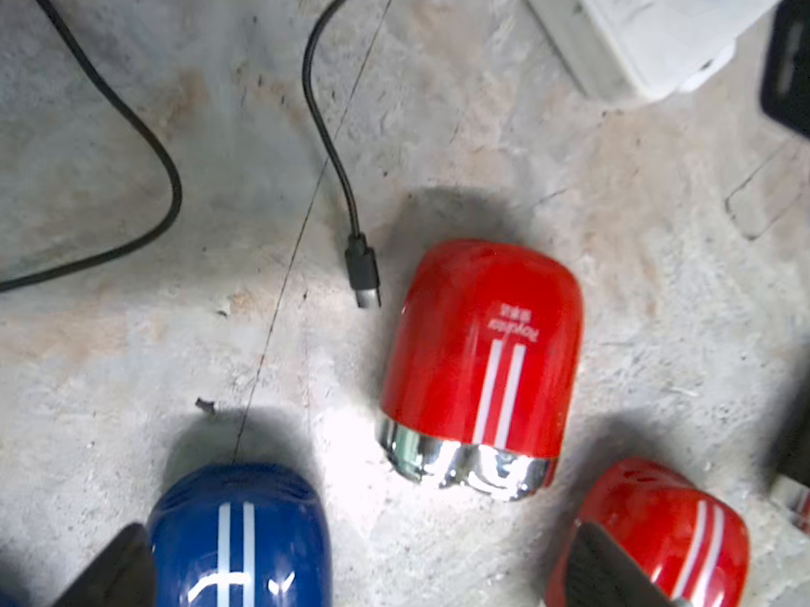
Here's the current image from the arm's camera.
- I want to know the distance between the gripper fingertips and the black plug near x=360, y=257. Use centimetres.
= 9.2
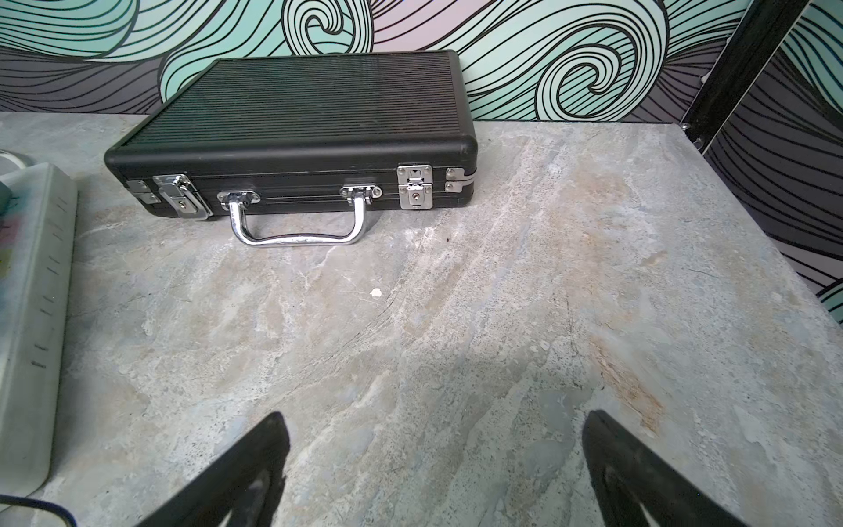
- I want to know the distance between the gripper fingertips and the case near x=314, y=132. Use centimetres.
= 23.5
